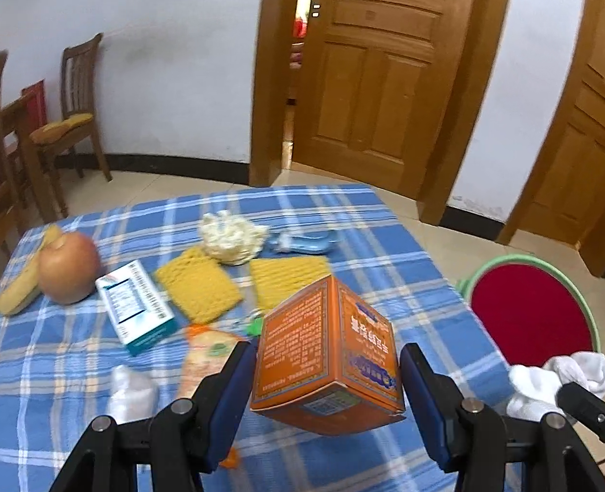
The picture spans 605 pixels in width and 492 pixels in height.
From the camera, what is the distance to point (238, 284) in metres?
0.279

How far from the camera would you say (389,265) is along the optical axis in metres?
0.318

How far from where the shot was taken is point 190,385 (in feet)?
0.580

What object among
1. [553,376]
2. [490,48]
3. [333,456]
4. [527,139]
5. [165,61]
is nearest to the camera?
[553,376]

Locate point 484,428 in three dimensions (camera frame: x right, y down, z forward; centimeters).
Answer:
(4.7, 4.7, 5.6)

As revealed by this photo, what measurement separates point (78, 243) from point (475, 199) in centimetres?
150.0

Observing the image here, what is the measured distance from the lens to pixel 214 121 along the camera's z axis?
4.438 ft

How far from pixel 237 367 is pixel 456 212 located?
1482 millimetres

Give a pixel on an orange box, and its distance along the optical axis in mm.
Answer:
(328,365), 85 mm

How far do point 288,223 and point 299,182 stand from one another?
50.16 inches

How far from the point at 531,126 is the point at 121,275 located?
1489mm

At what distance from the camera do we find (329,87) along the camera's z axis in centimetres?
143.5

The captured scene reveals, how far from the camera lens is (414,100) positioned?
4.199 feet

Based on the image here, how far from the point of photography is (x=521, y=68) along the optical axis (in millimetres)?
818

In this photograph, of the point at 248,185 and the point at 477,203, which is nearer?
the point at 477,203

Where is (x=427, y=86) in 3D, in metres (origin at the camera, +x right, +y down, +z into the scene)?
(0.581, -0.793, 1.203)

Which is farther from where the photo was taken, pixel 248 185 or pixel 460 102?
pixel 248 185

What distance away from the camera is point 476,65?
89.0cm
